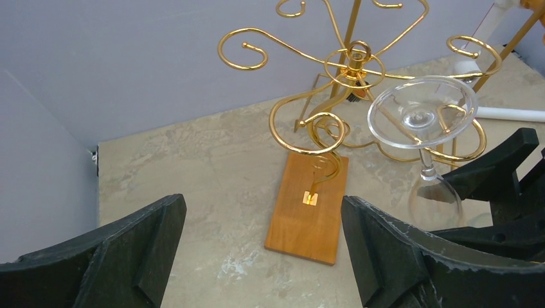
[INFO] the gold curled rack near (351, 74) along-axis offset from the fingertips: 15.4 centimetres.
[INFO] the gold curled rack near (351, 74) left or right of hand: Right.
